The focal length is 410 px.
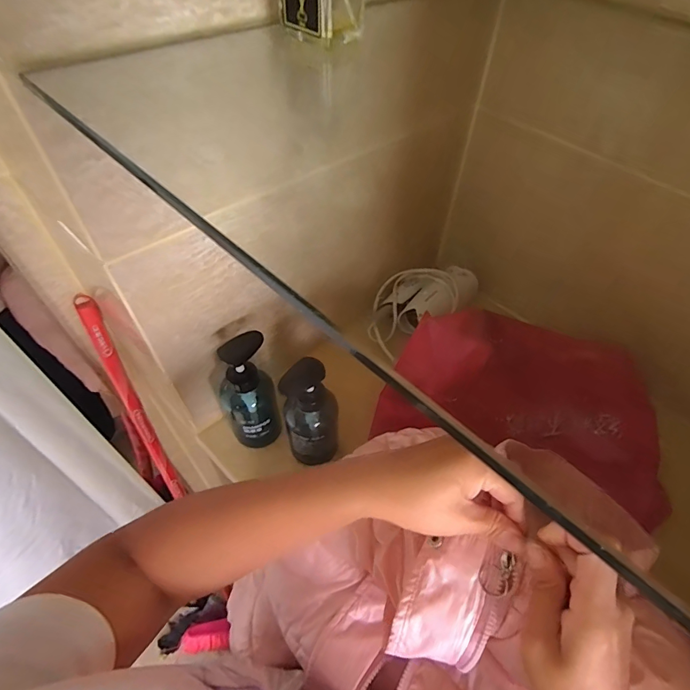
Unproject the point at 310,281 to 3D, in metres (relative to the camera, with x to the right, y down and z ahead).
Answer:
(-0.044, -0.081, 0.555)

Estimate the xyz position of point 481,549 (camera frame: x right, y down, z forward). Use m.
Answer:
(0.096, 0.144, 0.273)

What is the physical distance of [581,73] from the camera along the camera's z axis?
504 millimetres

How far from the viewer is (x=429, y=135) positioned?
550 mm

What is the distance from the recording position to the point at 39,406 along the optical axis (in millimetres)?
695

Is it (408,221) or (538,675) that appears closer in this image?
(538,675)

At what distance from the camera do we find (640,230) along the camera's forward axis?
0.55 metres

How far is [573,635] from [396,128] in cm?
51.2

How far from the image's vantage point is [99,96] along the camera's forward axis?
284mm

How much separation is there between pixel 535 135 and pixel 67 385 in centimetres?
111.8

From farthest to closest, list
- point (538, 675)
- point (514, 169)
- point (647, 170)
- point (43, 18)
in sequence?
point (514, 169) > point (647, 170) > point (43, 18) > point (538, 675)

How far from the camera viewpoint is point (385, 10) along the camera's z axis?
15.97 inches

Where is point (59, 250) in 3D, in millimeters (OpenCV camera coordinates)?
(-328, -106, 509)

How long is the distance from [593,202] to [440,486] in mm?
529

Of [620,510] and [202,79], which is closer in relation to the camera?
[202,79]

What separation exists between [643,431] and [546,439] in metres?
0.12

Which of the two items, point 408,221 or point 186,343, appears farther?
point 408,221

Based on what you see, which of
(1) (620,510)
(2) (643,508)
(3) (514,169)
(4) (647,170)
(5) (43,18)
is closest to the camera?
(5) (43,18)

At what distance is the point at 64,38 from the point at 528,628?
0.44 metres

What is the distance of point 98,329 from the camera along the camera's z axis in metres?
0.57

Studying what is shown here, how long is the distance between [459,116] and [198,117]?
37.5 cm

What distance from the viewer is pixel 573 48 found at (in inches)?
19.39

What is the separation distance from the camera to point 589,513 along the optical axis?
0.40m
